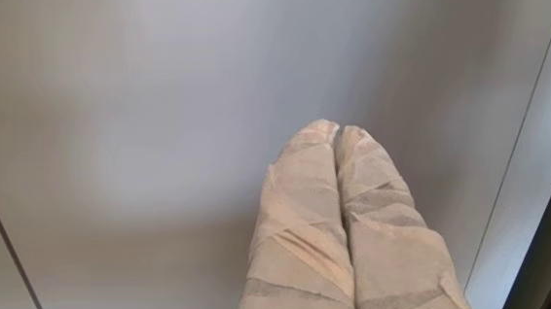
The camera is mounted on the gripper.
**Is point (53, 36) nearer the camera than point (197, 185) is? Answer yes or no.**
yes

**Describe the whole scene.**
Two gripper fingers covered in wrinkled beige tape reach up from the bottom of the view with their tips close together. Behind them is a smooth, pale grey surface with soft shading, with thin dark lines near the lower left and right sides. The lower right corner is dark.

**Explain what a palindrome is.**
A palindrome is a word or phrase that reads the same forwards and backwards, such as "level".

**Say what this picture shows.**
A gripper's two fingers, wrapped in beige tape, are held together in front of a plain grey-white surface.

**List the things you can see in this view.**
Two tape-wrapped gripper fingers and a smooth, pale grey panel are in view.

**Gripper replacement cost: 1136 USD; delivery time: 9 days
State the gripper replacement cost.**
1136 USD

